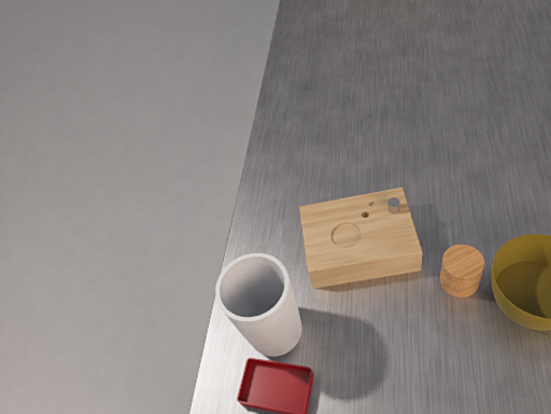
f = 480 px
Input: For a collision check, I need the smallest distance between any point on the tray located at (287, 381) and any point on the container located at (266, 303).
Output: 0.9 cm
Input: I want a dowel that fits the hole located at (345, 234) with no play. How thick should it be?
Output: 4.3 cm
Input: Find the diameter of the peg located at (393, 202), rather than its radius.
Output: 1.7 cm
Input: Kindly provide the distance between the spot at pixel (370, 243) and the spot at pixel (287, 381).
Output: 21.3 cm
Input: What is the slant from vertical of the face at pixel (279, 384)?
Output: 90 deg
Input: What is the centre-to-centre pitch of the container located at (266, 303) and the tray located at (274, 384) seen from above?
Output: 8.0 cm
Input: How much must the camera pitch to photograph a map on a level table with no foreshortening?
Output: 38 deg
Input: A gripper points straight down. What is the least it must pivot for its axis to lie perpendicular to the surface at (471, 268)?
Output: 0 deg
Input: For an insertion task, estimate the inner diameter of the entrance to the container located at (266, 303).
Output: 7.9 cm
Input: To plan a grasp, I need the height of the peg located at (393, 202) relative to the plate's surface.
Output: 1.6 cm
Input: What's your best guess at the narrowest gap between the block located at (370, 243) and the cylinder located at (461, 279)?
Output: 2.7 cm
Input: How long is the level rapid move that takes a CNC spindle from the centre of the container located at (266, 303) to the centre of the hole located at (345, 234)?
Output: 15.7 cm
